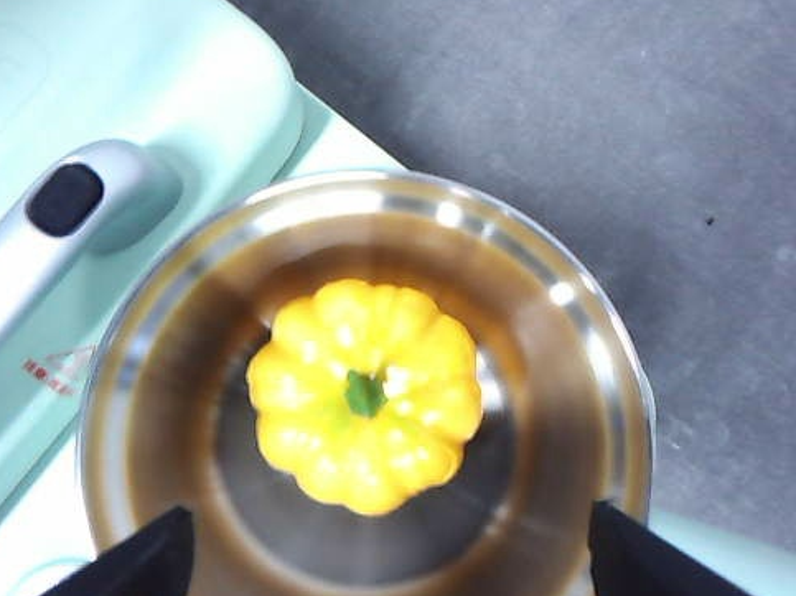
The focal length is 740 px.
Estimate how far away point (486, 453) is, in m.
0.259
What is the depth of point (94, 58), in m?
0.250
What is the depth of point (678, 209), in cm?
35.4
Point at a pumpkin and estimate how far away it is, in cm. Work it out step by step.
Pixel: (365, 394)
Endpoints: (310, 497), (420, 292)
Size in pixels = √((420 - 310)² + (497 - 292)²) = 233 px
True size ≈ 7.6 cm
Depth = focal length · true size / size in pixels = 740 · 7.6 / 233 = 24.1 cm
